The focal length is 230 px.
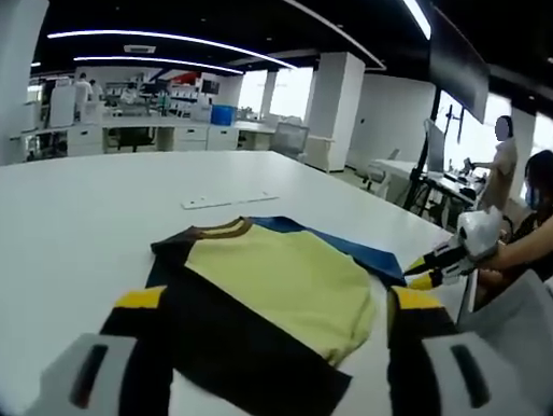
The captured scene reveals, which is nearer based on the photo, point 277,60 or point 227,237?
point 227,237

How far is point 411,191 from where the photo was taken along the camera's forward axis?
96.2 centimetres

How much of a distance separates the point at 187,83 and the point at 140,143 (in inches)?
142.38

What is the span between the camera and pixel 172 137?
7.213 ft

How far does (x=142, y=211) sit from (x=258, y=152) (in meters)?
0.920

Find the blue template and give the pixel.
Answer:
(352, 249)

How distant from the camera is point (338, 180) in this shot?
1026 mm

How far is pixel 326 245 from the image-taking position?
42.7cm

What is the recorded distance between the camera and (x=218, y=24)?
3306mm

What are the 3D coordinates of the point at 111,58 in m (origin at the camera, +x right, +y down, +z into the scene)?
(-4.714, -4.126, 4.045)

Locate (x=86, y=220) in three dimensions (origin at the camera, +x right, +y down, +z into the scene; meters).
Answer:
(-0.407, 0.034, 0.359)

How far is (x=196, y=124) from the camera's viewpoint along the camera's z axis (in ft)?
7.823

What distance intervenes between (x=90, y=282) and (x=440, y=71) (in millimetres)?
1147

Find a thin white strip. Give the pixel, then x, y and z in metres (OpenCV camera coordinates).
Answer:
(228, 202), at (-0.126, -0.015, 0.590)

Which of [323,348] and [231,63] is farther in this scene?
[231,63]

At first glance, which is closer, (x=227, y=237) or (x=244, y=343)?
(x=244, y=343)

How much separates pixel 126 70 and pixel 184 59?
1.807 m

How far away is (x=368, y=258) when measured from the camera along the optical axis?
1.388 feet

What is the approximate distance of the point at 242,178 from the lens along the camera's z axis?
797mm

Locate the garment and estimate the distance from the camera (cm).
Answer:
[272,304], 29.6 cm

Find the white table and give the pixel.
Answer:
(51, 224)
